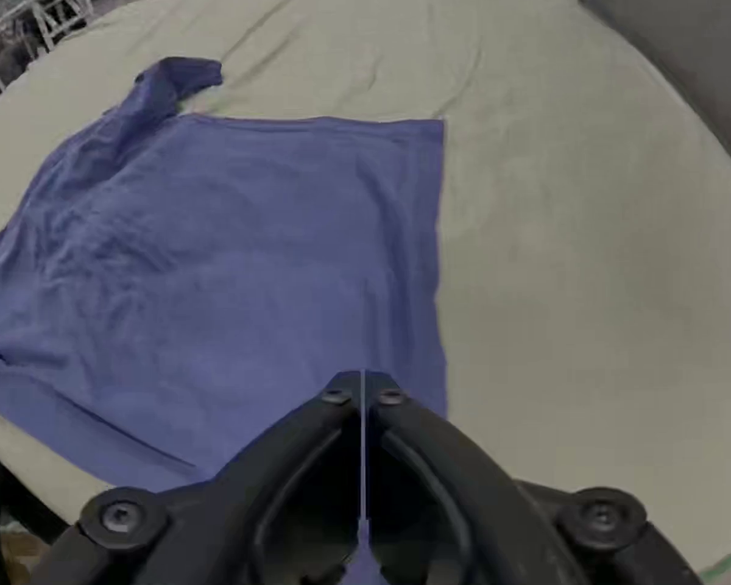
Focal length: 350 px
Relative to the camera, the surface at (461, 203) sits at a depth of 298 mm.
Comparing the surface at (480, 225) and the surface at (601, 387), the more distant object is the surface at (480, 225).
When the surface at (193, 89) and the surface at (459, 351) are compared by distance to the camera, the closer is the surface at (459, 351).
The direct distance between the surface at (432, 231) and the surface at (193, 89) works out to 425 mm.
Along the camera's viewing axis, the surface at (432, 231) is 283 mm out.
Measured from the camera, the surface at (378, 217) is 291 mm away.
